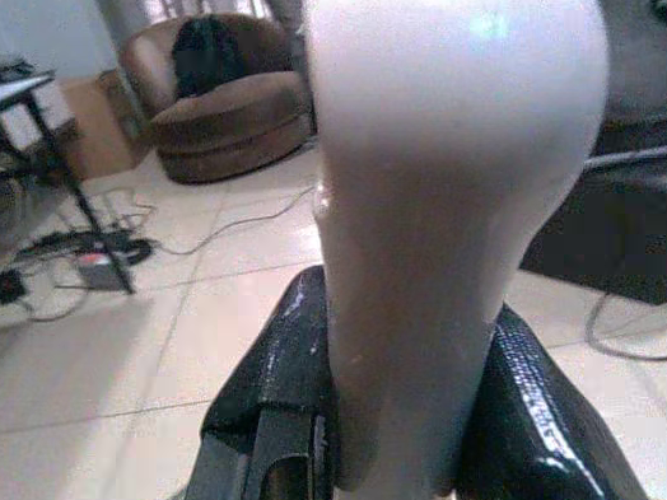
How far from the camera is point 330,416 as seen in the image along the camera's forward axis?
64mm

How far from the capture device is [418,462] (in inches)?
2.63

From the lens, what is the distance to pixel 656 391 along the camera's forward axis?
929mm

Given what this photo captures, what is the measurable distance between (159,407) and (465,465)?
3.821 feet

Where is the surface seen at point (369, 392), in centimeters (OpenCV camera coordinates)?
(0.4, 1.7, 6.2)

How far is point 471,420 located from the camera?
0.219 feet

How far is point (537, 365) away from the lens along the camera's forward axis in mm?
67

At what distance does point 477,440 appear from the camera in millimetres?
65

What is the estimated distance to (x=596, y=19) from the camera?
6.2 cm

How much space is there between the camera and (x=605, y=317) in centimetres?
110.5

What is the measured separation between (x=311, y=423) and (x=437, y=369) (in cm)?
1.5

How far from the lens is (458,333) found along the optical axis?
5.6 cm

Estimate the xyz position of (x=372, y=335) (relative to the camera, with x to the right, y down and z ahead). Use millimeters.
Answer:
(4, 9, 57)

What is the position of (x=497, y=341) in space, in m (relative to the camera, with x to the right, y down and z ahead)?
(0.022, 0.012, 0.070)

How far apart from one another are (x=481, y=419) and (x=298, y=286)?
31mm
